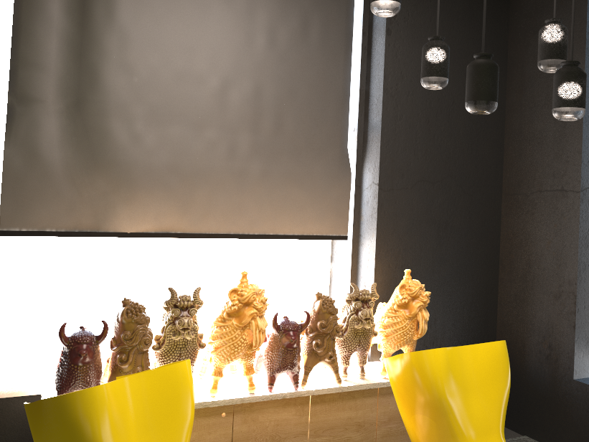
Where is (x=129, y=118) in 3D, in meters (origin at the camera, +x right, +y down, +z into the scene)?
(-0.95, -0.60, 3.64)

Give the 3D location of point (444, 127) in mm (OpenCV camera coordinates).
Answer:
(1057, -660, 4430)

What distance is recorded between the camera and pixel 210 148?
389 cm

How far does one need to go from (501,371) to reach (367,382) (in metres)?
0.79

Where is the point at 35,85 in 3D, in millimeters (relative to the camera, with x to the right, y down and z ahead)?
(-1411, -740, 3420)

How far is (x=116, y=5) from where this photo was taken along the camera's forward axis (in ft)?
11.7

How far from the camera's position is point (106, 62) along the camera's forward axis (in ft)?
11.7

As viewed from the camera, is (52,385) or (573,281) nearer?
(52,385)

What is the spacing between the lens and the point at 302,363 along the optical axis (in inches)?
160

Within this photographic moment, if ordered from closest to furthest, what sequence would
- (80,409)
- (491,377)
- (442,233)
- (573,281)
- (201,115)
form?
(80,409) < (491,377) < (201,115) < (573,281) < (442,233)

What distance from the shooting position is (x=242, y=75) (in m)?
3.96

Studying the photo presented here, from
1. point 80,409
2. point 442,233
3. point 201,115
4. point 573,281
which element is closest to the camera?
point 80,409

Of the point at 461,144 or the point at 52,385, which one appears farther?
the point at 461,144

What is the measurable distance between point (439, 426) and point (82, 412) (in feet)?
5.56

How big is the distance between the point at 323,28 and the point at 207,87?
94cm

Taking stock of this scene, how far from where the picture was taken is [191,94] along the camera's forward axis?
3.82 metres

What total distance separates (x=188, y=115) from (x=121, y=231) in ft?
2.61

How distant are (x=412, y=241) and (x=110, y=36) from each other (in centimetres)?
235

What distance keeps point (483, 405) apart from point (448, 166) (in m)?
1.79

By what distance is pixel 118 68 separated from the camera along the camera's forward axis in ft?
11.8

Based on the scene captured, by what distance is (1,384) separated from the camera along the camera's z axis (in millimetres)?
3303

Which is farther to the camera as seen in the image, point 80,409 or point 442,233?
point 442,233

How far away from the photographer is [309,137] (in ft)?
13.8
